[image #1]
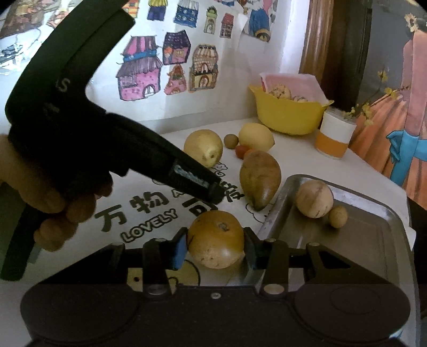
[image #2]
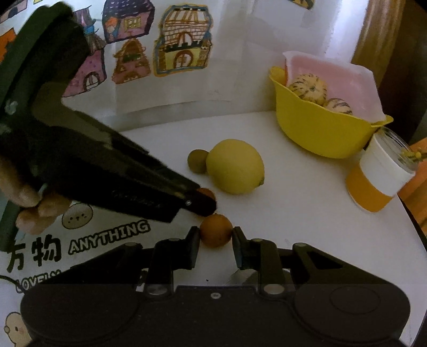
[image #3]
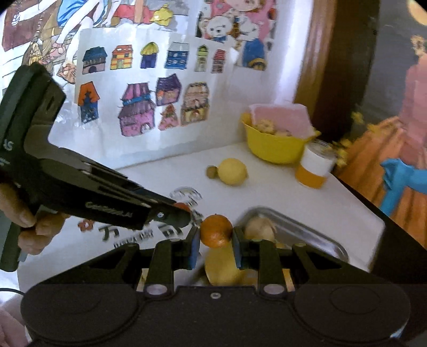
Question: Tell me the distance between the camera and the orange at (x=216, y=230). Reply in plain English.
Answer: The orange at (x=216, y=230) lies at roughly 128 mm from the camera.

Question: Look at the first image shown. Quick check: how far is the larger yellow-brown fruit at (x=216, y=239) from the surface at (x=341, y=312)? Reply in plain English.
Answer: In the real scene, the larger yellow-brown fruit at (x=216, y=239) and the surface at (x=341, y=312) are separated by 81 mm, point to point.

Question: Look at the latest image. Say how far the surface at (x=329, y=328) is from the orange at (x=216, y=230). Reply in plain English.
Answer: The actual distance between the surface at (x=329, y=328) and the orange at (x=216, y=230) is close to 98 mm.

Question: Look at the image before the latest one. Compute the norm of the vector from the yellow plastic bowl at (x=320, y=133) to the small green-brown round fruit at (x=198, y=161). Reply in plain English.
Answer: As the crow flies, the yellow plastic bowl at (x=320, y=133) to the small green-brown round fruit at (x=198, y=161) is 165 mm.

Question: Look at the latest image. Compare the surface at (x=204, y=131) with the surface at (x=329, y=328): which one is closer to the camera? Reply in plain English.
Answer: Of the surface at (x=204, y=131) and the surface at (x=329, y=328), the lower depth value goes to the surface at (x=329, y=328).

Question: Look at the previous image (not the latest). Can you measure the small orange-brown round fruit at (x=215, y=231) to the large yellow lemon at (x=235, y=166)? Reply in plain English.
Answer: The distance from the small orange-brown round fruit at (x=215, y=231) to the large yellow lemon at (x=235, y=166) is 72 mm.

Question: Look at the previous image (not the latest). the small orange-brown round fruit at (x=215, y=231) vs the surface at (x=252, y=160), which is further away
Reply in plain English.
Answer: Between the small orange-brown round fruit at (x=215, y=231) and the surface at (x=252, y=160), the one lying at greater depth is the surface at (x=252, y=160).

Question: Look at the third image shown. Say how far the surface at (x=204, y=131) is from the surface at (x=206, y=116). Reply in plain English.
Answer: distance from the surface at (x=204, y=131) to the surface at (x=206, y=116) is roughly 39 mm

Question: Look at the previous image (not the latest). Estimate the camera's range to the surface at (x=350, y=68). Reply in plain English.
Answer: The surface at (x=350, y=68) is at a depth of 223 mm.

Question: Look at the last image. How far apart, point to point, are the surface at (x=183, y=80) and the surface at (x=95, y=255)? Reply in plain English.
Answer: The 3D distance between the surface at (x=183, y=80) and the surface at (x=95, y=255) comes to 359 mm.

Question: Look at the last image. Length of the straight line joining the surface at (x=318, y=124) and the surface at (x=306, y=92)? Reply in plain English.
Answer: Measured point to point, the surface at (x=318, y=124) and the surface at (x=306, y=92) are 128 mm apart.

